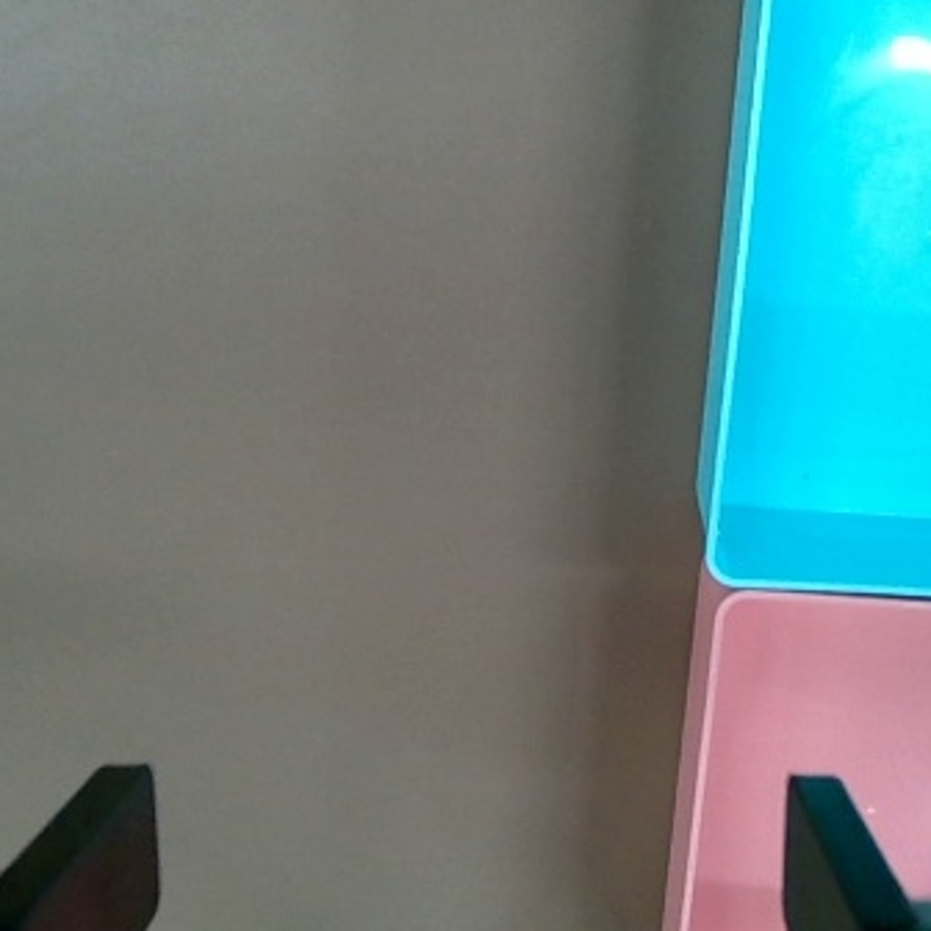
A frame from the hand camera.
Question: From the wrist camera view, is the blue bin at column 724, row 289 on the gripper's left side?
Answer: No.

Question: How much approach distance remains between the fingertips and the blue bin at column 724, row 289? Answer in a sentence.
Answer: The remaining forward travel before the fingers are even with the blue bin at column 724, row 289 is 0.355 meters.

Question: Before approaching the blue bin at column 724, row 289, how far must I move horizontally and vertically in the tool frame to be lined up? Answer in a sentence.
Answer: The alignment correction needed for the blue bin at column 724, row 289 in the gripper's frame is 0.097 meters to the right and 0.074 meters up.

